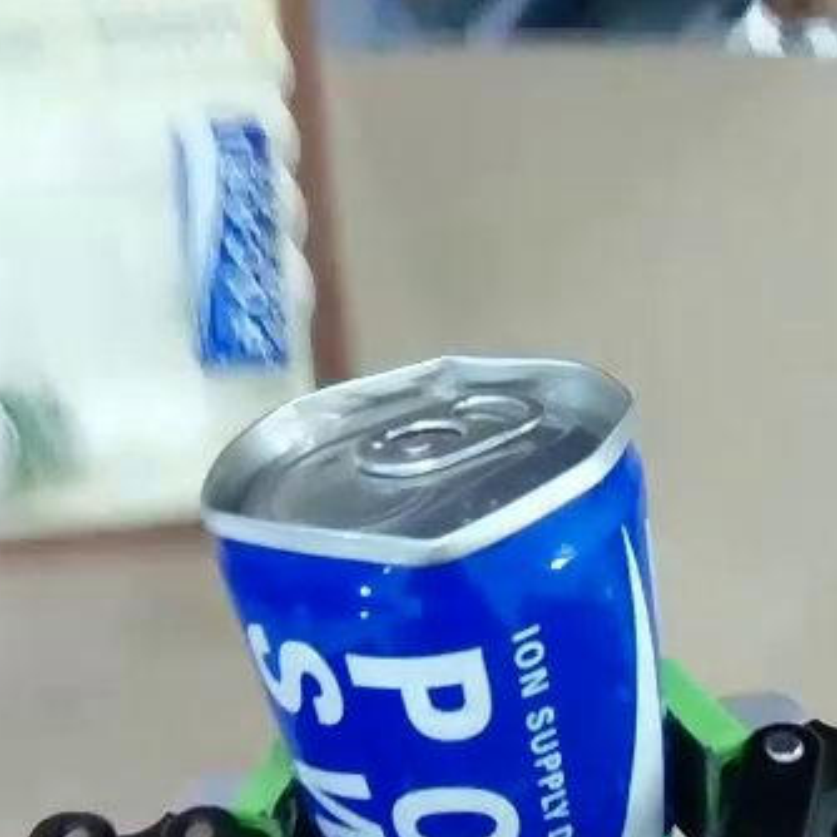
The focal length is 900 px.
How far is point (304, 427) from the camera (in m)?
0.12
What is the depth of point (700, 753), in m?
0.11
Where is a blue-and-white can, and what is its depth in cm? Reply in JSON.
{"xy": [231, 216], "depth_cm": 47.6}
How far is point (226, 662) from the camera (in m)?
0.50
